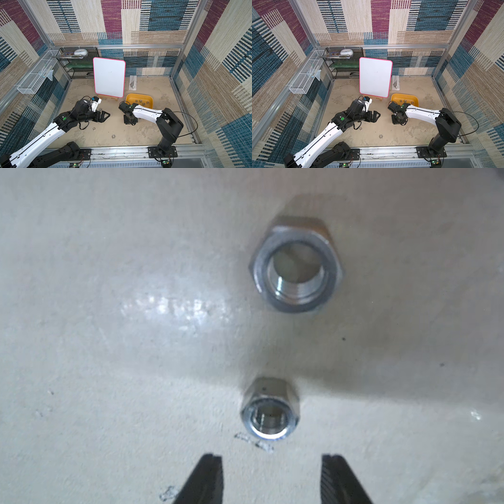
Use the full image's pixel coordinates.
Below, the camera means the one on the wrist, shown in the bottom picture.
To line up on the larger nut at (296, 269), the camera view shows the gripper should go up.
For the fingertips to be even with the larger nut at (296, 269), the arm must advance three centimetres.
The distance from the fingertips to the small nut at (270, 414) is two centimetres.
